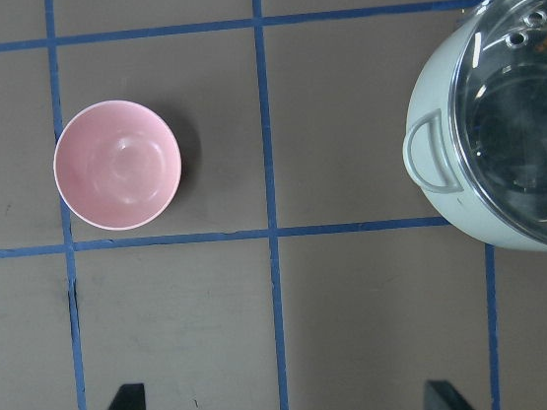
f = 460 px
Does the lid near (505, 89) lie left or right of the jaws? Right.
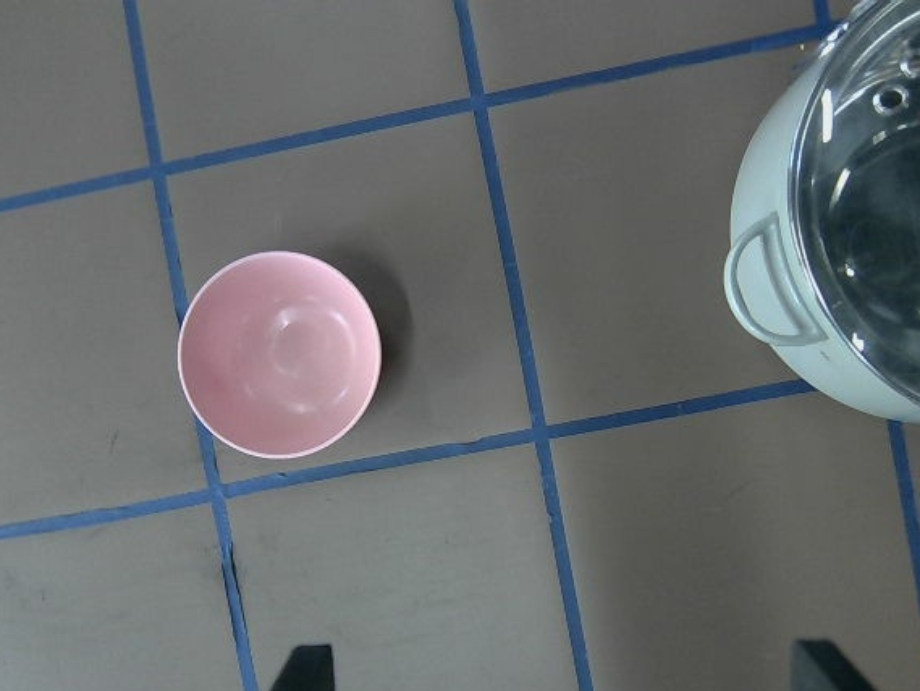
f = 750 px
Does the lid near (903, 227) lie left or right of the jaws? Right.
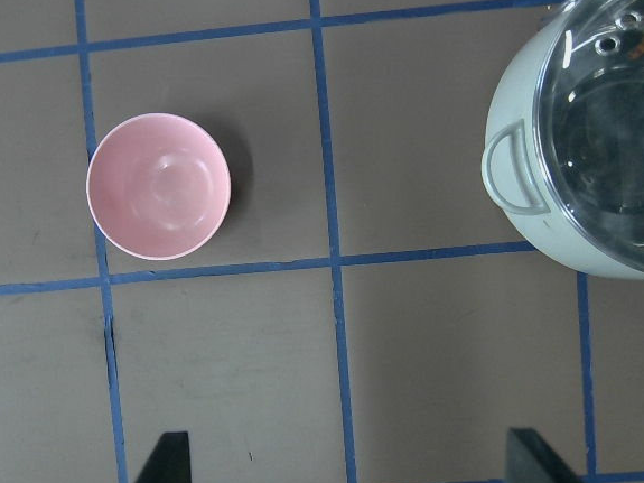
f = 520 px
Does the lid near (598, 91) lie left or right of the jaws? Right.
